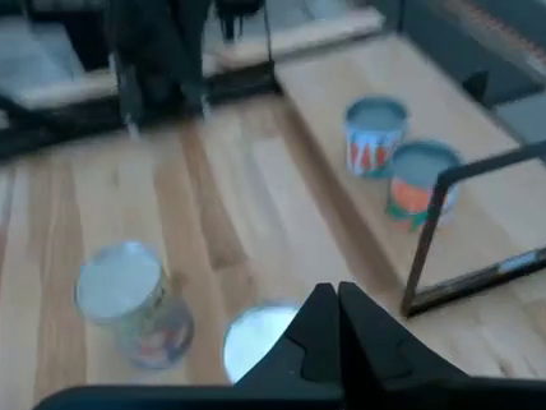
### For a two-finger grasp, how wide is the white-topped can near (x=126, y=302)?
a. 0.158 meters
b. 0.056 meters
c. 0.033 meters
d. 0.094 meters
b

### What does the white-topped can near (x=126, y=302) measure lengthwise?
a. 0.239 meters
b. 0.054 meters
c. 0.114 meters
c

